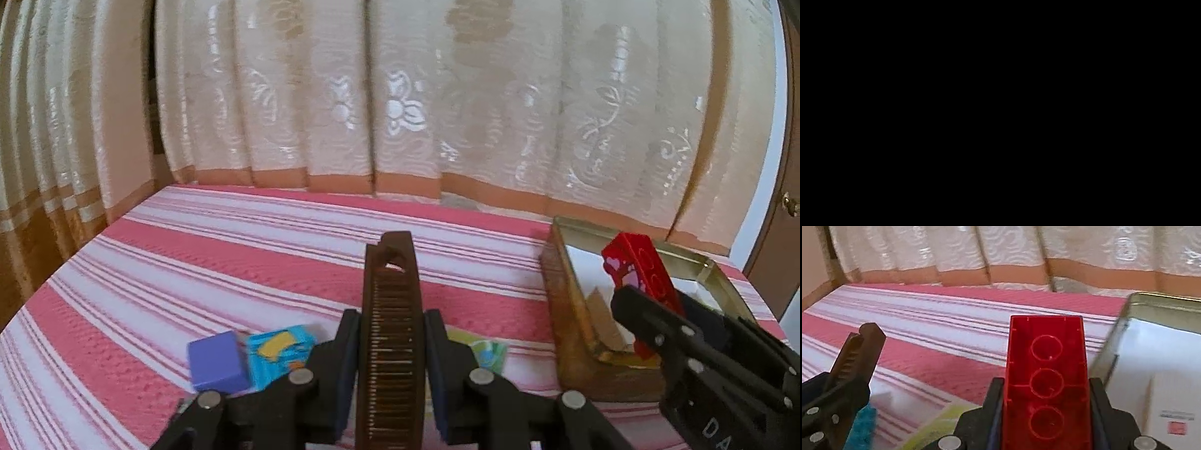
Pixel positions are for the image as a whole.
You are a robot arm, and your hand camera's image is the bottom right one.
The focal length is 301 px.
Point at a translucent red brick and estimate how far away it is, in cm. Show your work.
Location: (1044, 393)
Edge pixels: (1003, 390), (1089, 391)
Span in the image = √((1089 - 1003)² + (391 - 390)²) = 86 px
Physical span ≈ 3.2 cm
Depth = focal length · physical span / span in the image = 301 · 3.2 / 86 = 11.2 cm
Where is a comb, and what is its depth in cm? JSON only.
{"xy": [858, 351], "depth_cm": 16.4}
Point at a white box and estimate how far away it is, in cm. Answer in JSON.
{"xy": [1175, 412], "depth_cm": 17.8}
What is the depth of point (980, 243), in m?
0.425
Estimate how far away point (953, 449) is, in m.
0.075
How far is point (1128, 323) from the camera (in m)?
0.300
